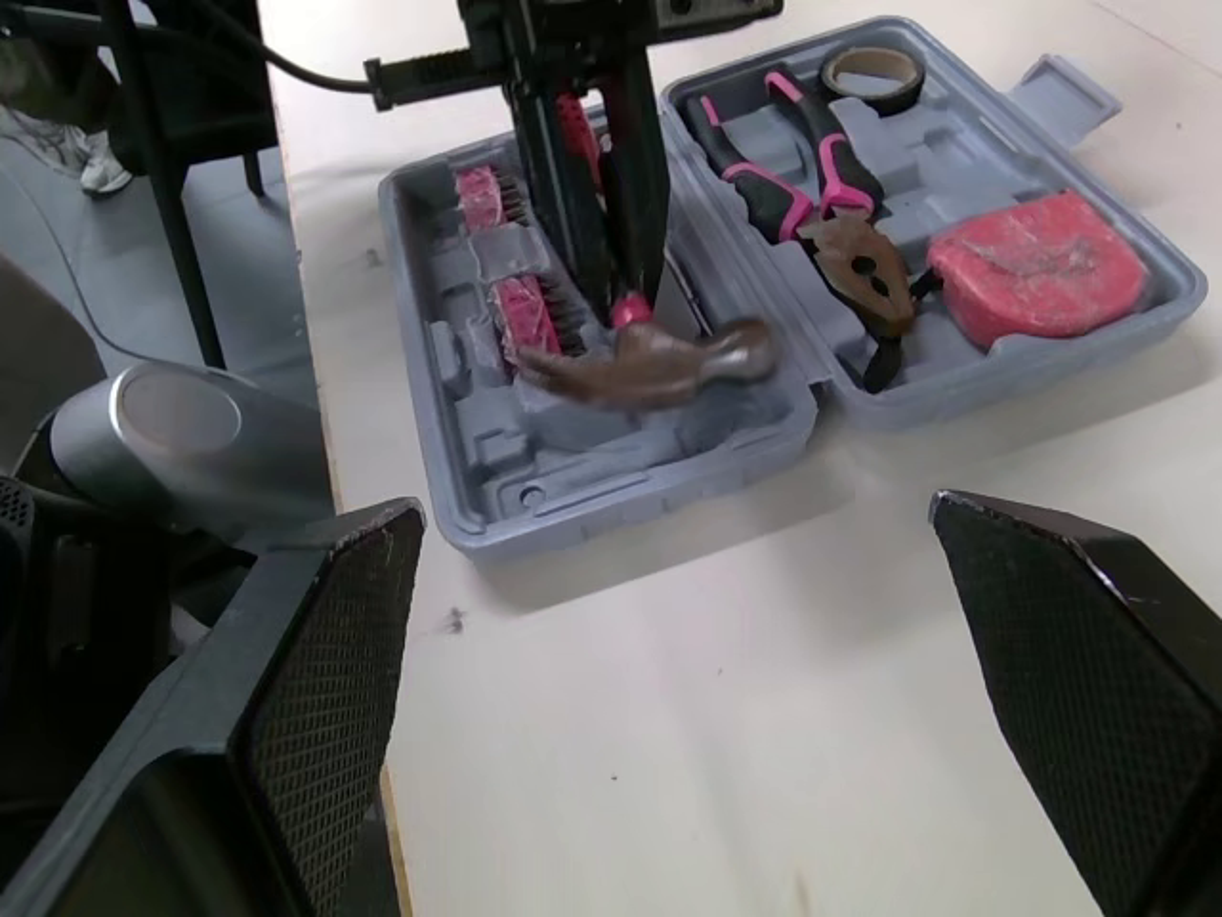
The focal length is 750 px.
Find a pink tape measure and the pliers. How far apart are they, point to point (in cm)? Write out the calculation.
Pink tape measure: at (1043, 260), depth ≈ 24.1 cm
Pliers: at (833, 191), depth ≈ 27.7 cm
Offset across the image ≈ 6.8 cm
Depth offset = 27.7 - 24.1 = 3.6 cm
Total distance = √(offset across the image² + depth offset²) = √(6.8² + 3.6²) = 7.7 cm
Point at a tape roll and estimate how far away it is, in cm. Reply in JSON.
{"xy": [881, 79], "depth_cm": 33.3}
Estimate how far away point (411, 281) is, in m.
0.291
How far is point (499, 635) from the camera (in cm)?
22.1
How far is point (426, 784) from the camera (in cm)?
20.3
